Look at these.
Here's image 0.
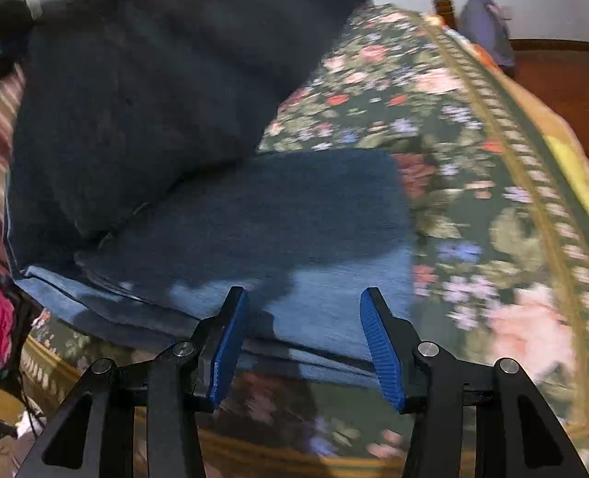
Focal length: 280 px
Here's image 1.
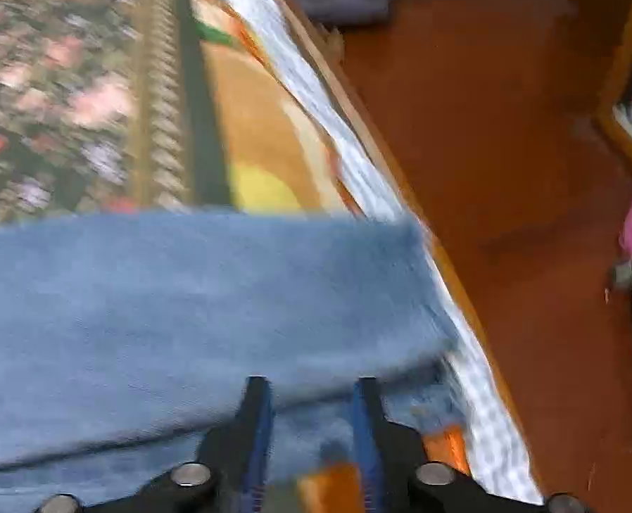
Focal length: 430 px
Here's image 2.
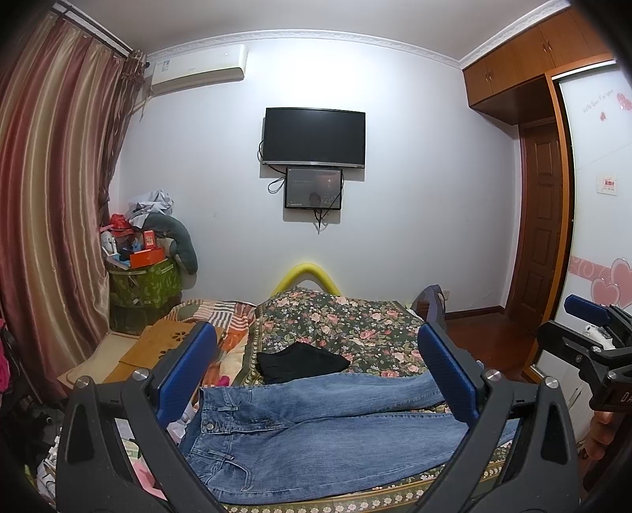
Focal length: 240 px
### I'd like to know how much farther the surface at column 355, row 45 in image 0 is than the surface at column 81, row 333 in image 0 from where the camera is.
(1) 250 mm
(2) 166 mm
(1)

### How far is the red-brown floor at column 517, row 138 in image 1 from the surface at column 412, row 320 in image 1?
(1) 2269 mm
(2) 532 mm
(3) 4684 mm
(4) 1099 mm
(4)

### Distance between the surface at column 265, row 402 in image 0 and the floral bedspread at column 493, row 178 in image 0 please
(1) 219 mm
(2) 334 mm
(1)

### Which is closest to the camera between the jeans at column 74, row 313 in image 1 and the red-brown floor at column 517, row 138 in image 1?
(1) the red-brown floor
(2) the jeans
(2)

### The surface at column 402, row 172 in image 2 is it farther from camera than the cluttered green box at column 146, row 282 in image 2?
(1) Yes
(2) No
(1)

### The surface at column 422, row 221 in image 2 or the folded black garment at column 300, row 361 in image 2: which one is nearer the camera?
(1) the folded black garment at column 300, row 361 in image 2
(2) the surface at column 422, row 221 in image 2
(1)

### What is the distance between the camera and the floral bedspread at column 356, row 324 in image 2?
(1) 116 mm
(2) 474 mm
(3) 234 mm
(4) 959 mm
(4)

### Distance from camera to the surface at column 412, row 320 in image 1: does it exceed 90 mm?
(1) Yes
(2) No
(1)

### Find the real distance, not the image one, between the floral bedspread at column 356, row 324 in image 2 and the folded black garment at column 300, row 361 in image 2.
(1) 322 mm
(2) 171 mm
(1)

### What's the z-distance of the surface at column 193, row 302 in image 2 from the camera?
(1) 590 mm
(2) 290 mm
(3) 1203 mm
(3)

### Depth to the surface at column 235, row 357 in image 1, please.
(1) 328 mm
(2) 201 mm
(2)

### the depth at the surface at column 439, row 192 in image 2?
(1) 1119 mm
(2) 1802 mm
(2)

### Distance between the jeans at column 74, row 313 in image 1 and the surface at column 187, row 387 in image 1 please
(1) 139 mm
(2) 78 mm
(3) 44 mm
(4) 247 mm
(2)

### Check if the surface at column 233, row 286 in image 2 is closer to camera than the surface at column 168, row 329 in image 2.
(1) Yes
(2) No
(2)

